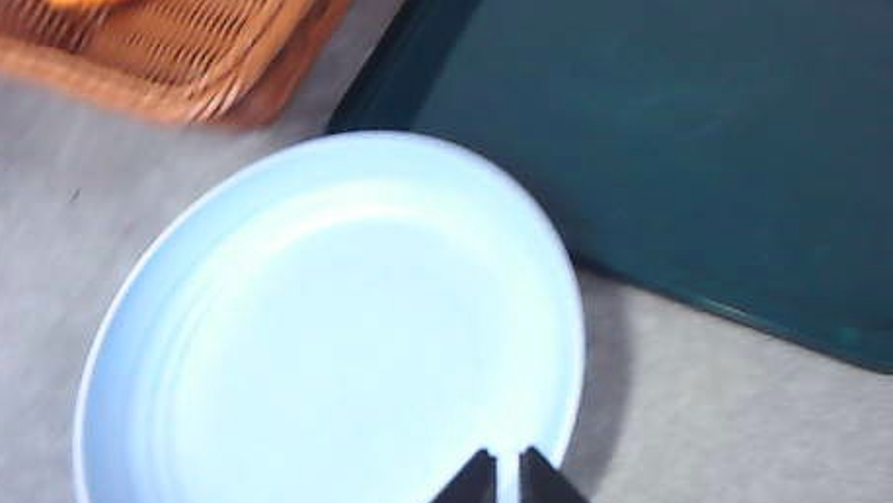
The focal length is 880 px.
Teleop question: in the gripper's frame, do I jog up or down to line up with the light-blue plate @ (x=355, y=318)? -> It's down in the gripper's frame.
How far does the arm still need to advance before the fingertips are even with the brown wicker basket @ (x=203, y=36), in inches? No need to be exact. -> It's 14 in.
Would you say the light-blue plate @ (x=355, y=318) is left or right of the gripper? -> Left, that's it.
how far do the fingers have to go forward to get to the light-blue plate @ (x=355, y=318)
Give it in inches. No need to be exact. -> Around 9 in forward.
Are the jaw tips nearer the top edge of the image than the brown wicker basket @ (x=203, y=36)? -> No.
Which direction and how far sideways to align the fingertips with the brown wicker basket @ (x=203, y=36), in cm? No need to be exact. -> Roughly 15 cm left.
